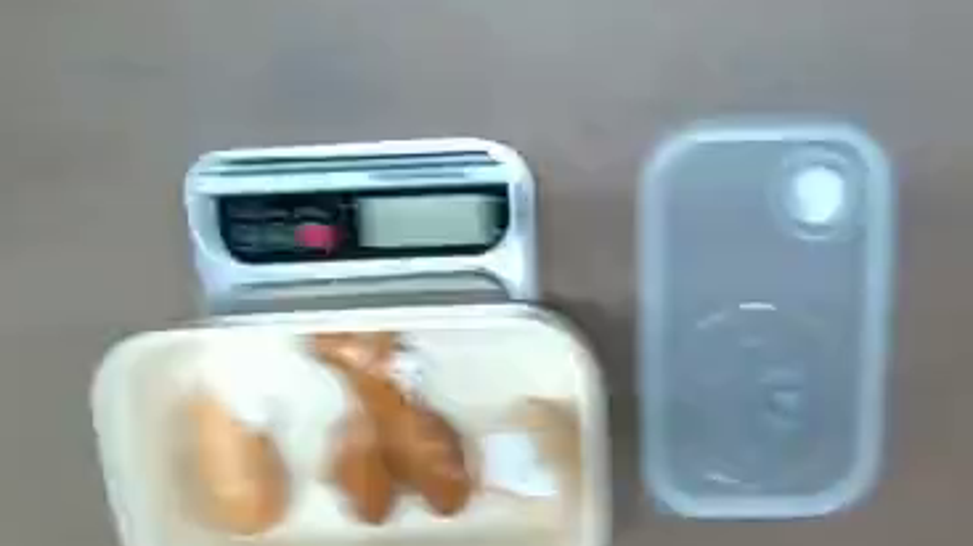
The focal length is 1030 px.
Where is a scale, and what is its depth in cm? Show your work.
Pixel: (404, 221)
Edges: (192, 233), (534, 217)
Span in the image = sqrt((534 - 192)^2 + (233 - 217)^2) = 342 px
Real span ≈ 15.4 cm
Depth = focal length * real span / span in the image = 1030 * 15.4 / 342 = 46.4 cm
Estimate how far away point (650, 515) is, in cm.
52.0
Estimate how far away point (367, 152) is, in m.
0.451
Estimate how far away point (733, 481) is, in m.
0.513
